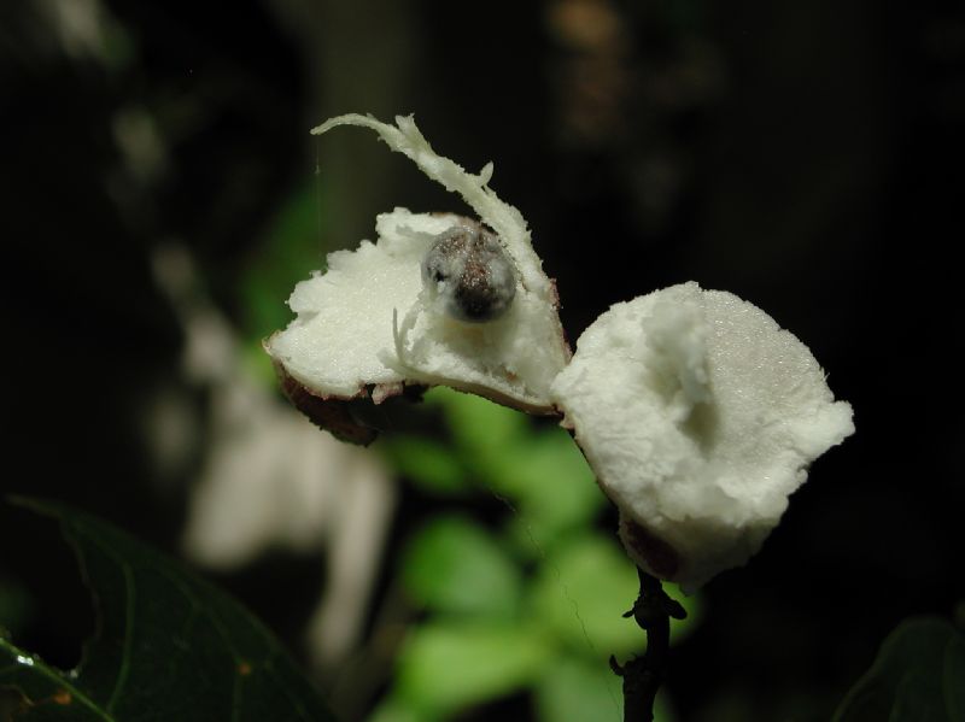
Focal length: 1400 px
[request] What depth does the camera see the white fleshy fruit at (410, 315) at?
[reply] 0.114 meters
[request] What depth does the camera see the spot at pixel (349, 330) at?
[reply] 0.119 meters
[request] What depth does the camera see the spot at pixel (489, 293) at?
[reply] 0.113 meters
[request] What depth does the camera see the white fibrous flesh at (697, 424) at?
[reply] 0.112 meters
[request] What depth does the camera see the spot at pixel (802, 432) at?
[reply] 0.112 meters
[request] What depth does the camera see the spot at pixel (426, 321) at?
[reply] 0.116 meters
